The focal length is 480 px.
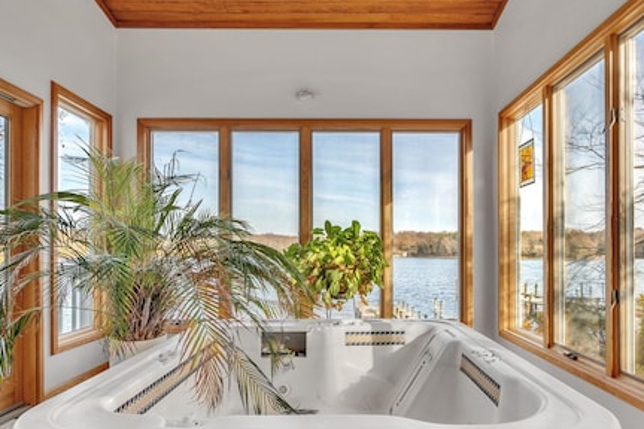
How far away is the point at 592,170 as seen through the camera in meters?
2.49

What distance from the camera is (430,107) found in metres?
4.01

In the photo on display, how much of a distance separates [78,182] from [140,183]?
4.61 feet

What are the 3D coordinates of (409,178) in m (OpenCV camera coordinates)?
(0.75, -0.30, 4.07)

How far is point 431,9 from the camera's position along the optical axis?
3.87 meters

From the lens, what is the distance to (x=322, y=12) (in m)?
3.92

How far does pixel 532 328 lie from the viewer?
323 cm

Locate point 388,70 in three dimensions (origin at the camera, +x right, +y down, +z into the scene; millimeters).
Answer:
(557, -1179, 4032)

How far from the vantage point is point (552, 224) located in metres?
2.91

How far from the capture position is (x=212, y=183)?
13.5 feet

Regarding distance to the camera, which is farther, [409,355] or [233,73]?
[233,73]

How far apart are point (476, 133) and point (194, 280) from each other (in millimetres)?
3052

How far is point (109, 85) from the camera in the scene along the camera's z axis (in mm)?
4009

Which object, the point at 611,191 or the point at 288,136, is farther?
the point at 288,136

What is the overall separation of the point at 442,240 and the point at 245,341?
6.91 feet

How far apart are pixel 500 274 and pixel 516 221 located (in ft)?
1.47

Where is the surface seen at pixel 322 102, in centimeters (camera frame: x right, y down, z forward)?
(2, -92, 404)

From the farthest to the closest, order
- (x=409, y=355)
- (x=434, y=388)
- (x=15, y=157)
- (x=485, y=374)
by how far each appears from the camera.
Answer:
(x=15, y=157), (x=409, y=355), (x=434, y=388), (x=485, y=374)

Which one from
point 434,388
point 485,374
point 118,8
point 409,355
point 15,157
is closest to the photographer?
point 485,374

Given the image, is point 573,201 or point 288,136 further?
point 288,136

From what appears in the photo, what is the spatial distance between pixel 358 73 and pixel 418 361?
2.52m

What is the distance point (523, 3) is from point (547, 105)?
0.83 m

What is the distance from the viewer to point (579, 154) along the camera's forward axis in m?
2.65
